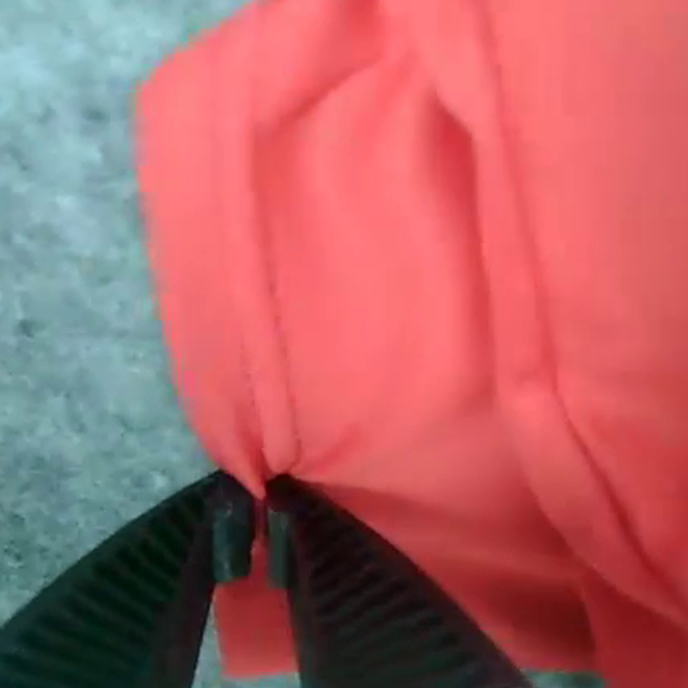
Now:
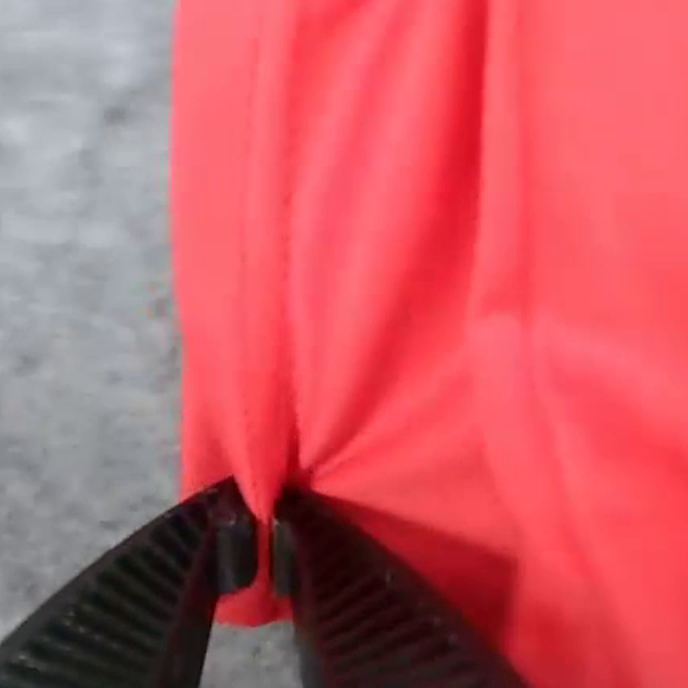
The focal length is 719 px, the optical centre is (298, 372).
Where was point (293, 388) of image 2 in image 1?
[527, 456]
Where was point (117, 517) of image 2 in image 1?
hidden
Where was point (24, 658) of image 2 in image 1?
on the gripper
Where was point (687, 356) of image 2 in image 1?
out of view
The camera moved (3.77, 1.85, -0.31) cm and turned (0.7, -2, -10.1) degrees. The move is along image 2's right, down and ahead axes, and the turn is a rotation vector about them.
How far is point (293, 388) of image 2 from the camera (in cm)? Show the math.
Same point in image 1: (527, 456)
Lens distortion: small
Corrected for the turn = (527, 456) rotated by (-0.7, 2, 10.1) degrees = (536, 508)
Disparity in x = 536 - 293 = 243 px
Pixels from centre = 536 - 298 = 238 px
Depth = (focal length * move right - pixels from centre * move ahead) / disparity = (719 * 3.77 - 238 * (-0.31)) / 243 = (2710.63 - (-73.78)) / 243 = 2784.41 / 243 = 11.5 cm
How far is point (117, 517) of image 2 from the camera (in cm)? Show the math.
Same point in image 1: hidden, so can't triangulate
Depth ~ 13.6 cm
